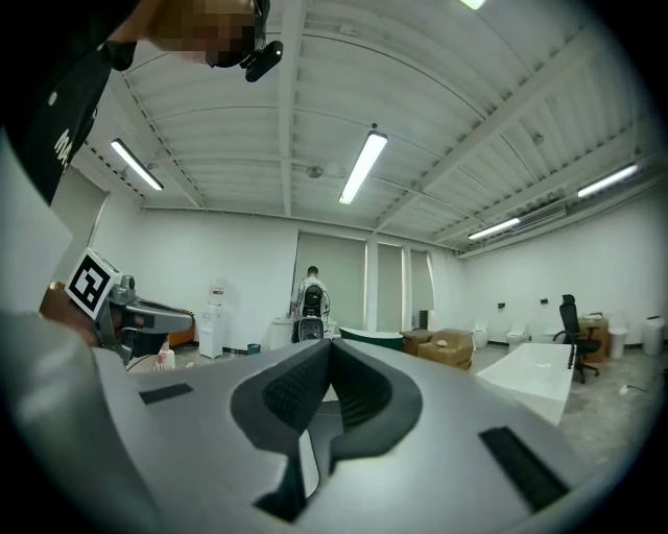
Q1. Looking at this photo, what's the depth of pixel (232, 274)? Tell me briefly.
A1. About 2.66 m from the camera.

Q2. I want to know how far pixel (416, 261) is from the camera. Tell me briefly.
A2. Maybe 3.77 m.

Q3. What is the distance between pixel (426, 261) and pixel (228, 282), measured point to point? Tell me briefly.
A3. 4.56 m or so.

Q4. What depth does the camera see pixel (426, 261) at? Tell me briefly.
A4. Estimated at 3.84 m.

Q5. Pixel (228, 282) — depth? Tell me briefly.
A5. Close to 2.49 m.

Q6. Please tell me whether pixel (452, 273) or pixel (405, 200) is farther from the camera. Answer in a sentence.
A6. Pixel (452, 273) is further.

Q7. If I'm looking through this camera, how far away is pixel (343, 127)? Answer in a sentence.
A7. I'd estimate 1.37 m.

